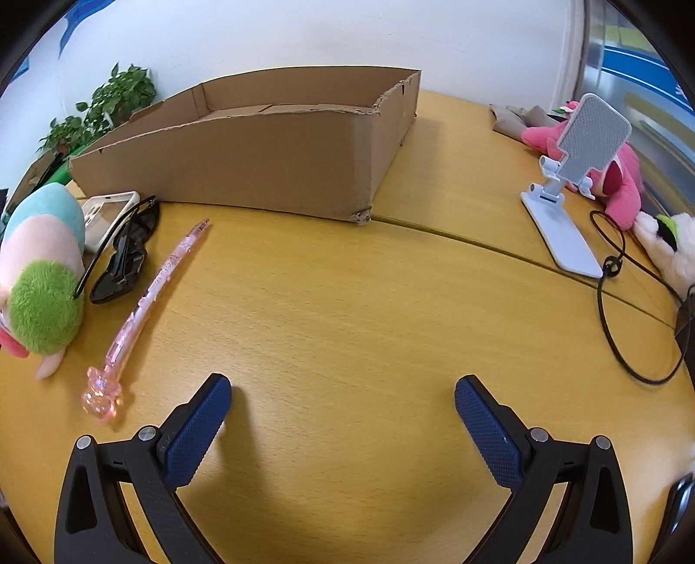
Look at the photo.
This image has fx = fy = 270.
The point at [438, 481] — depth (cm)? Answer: 8.7 cm
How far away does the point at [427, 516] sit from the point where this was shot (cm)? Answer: 7.7 cm
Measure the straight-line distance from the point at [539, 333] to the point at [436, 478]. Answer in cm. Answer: 10.2 cm
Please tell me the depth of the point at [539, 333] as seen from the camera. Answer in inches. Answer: 4.9 in
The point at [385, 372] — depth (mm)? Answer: 117 mm
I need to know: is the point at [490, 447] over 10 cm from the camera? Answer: no
